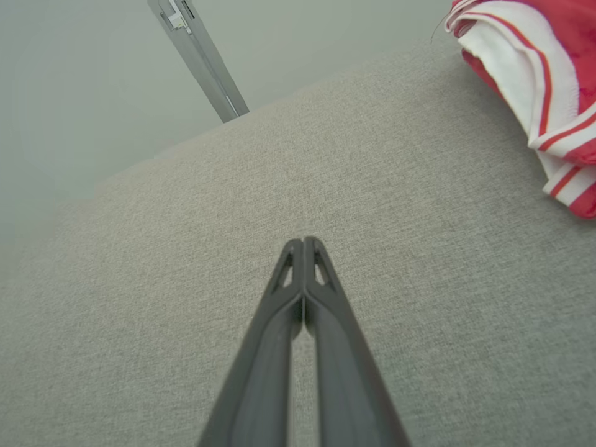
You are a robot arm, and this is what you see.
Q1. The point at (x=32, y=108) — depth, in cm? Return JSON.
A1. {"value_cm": 68.5}

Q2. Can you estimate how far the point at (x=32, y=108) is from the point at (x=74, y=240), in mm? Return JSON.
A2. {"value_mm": 578}

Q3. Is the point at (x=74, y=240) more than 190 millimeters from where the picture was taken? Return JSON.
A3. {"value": true}

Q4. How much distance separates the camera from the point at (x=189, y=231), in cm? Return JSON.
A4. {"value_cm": 26.0}

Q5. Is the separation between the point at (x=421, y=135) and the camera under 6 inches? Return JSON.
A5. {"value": false}

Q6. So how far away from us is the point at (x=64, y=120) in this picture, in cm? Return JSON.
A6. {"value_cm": 71.1}

